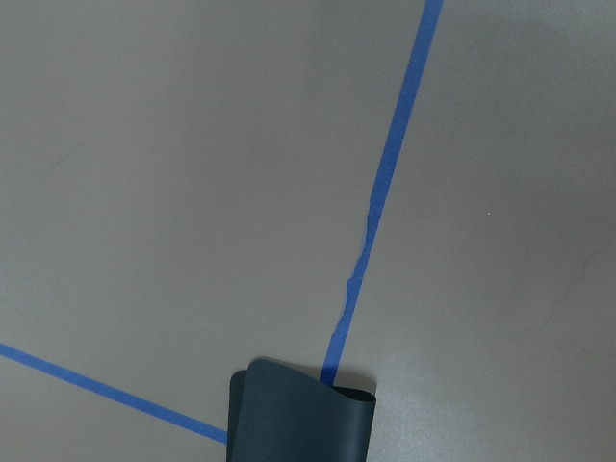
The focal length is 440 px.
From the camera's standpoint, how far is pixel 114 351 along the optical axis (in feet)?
1.120

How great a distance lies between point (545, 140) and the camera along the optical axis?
10.23 inches

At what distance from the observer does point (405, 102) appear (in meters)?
0.274

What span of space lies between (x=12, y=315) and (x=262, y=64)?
0.284 meters

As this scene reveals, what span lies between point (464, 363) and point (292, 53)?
8.98 inches

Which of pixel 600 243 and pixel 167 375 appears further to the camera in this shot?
pixel 167 375

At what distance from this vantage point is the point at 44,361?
35.6 cm

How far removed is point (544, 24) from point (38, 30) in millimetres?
343

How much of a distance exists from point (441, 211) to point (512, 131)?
0.062m

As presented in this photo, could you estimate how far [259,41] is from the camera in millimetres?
291

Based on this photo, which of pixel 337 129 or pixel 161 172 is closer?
pixel 337 129

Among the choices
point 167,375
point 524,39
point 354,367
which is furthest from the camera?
point 167,375

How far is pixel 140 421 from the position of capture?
34.2cm

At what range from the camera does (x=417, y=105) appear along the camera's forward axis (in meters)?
0.274

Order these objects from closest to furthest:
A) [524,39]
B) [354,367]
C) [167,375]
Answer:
1. [524,39]
2. [354,367]
3. [167,375]

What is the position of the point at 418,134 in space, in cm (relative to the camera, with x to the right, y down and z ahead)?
(6.8, -5.9, 27.5)

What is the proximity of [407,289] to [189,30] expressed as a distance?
0.744 feet

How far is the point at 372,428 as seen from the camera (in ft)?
0.990

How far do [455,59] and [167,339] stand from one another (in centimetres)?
27.4

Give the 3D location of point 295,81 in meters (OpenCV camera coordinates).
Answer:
(-0.008, -0.096, 0.288)

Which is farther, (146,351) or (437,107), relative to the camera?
(146,351)

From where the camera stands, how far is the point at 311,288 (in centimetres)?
30.1

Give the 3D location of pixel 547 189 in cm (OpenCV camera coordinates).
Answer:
(14.1, -2.4, 26.3)
